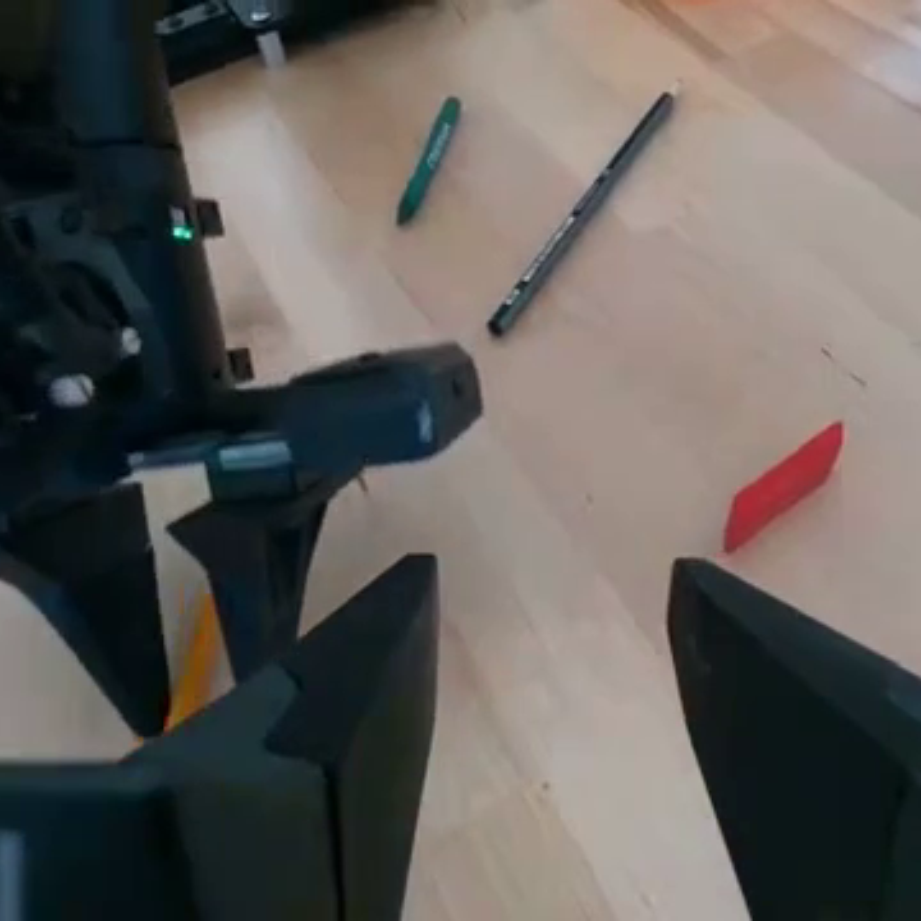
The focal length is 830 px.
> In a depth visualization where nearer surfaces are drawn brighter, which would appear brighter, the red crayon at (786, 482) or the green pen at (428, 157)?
the red crayon
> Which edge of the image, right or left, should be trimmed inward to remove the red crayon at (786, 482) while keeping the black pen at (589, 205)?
right
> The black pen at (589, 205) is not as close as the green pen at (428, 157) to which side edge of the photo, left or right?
left
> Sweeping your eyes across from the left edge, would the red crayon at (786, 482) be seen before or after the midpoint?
after
